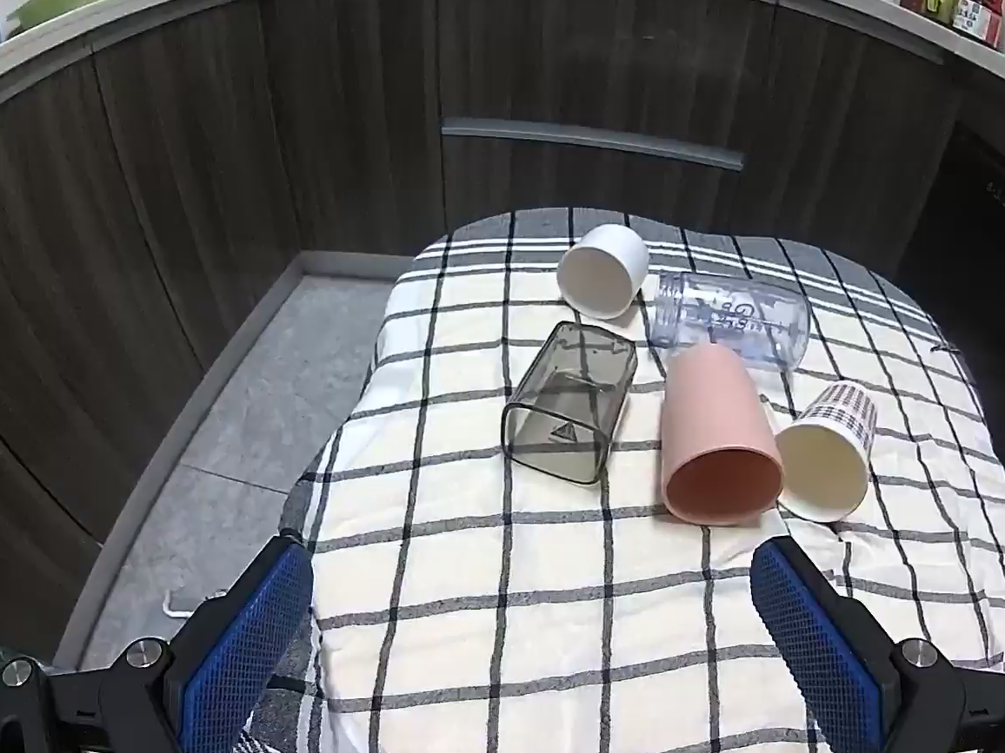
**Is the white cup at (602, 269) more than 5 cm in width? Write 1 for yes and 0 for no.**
1

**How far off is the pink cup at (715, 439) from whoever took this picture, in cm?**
27.9 cm.

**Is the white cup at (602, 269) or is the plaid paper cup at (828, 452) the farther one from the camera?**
The white cup.

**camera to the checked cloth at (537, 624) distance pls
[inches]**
10.6 in.

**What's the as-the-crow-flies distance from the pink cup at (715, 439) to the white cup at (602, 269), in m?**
0.190 m.

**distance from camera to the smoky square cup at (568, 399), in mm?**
312 mm.

